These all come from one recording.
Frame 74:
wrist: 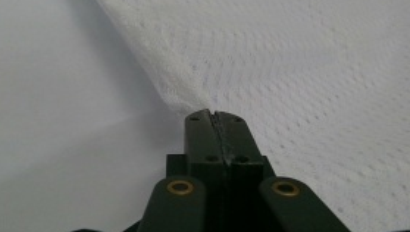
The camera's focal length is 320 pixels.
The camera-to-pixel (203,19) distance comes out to 17.4 cm.
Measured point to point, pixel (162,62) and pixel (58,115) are 4.8 cm apart.
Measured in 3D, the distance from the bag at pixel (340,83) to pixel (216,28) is 7.8 cm.
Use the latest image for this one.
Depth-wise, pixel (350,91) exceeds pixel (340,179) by 3.9 cm.
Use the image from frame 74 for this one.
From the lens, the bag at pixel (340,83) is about 19.1 cm away.
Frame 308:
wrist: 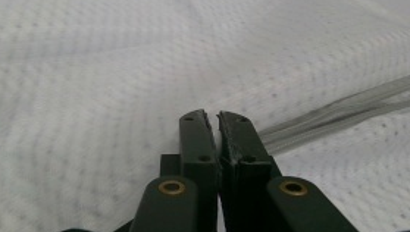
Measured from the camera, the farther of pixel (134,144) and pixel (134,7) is pixel (134,7).
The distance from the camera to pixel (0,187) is 9.5 cm.
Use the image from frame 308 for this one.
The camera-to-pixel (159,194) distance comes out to 7.0 cm.
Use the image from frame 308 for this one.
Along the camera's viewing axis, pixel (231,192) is 8.3 cm out.
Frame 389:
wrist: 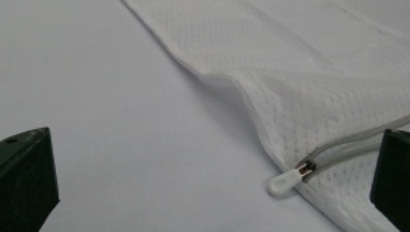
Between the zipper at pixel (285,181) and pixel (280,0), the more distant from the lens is pixel (280,0).
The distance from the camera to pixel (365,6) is 46.5 cm.
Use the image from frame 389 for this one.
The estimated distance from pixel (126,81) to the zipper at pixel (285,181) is 14.0 cm.
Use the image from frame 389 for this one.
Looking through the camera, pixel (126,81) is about 25.0 cm away.
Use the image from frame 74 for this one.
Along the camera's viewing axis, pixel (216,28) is 17.4 cm out.
